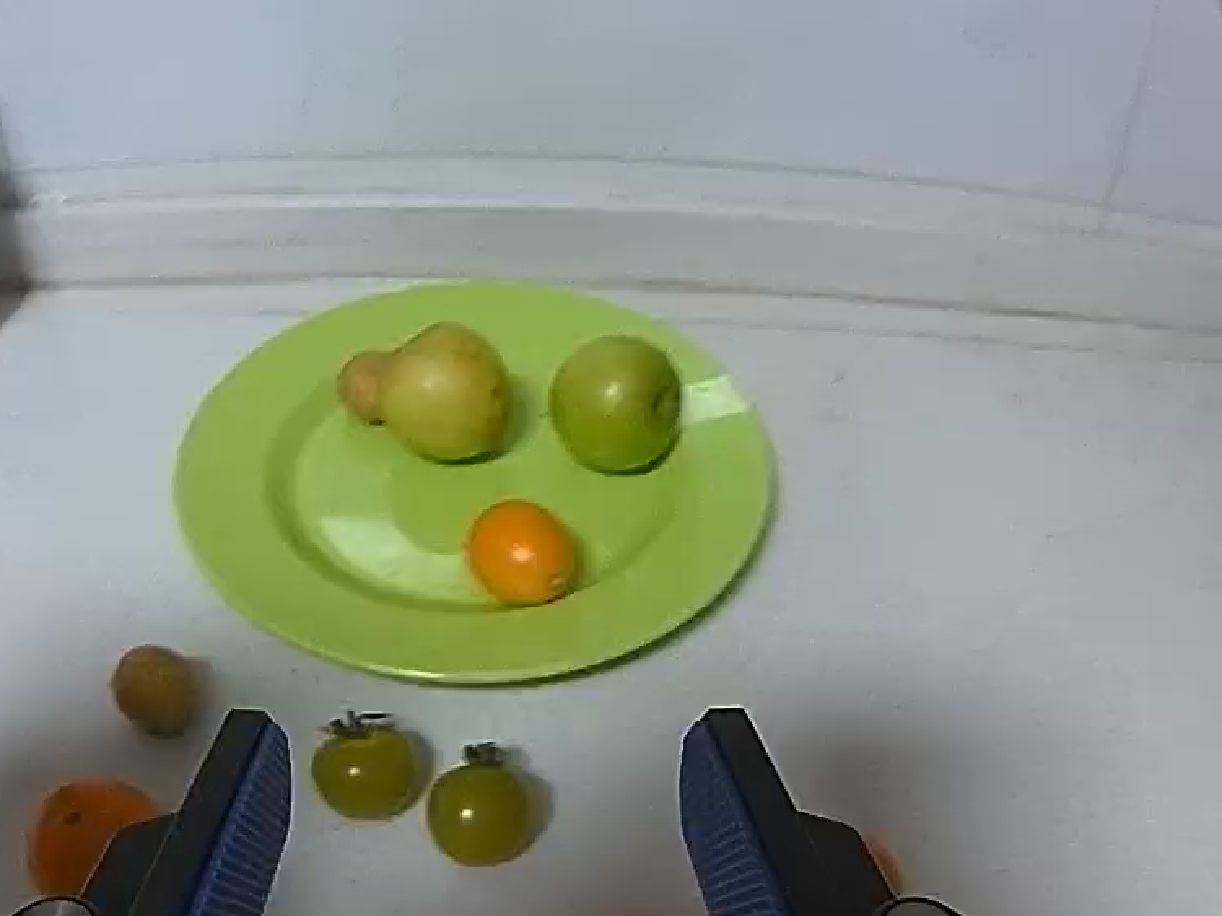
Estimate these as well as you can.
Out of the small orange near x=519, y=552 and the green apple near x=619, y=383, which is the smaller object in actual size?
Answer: small orange
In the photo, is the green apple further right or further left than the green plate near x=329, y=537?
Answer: right
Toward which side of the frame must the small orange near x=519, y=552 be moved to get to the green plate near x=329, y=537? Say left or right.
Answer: left
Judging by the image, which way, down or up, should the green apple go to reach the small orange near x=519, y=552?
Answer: down
